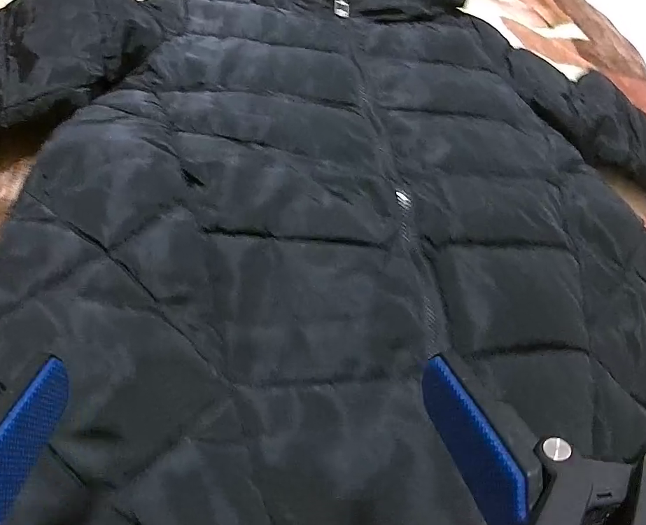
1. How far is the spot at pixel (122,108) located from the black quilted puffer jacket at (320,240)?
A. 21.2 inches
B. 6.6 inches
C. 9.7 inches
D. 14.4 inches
B.
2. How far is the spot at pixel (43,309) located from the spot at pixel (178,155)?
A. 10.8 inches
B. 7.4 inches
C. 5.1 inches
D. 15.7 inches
C.
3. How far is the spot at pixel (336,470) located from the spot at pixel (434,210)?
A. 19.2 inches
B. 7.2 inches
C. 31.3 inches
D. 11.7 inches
B.
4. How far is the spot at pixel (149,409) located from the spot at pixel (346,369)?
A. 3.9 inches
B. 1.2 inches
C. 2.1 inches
A.
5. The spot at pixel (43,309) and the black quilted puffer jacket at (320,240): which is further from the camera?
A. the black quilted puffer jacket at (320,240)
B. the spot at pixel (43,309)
A.
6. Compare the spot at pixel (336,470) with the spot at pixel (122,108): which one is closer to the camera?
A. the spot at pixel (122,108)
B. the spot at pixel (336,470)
B.
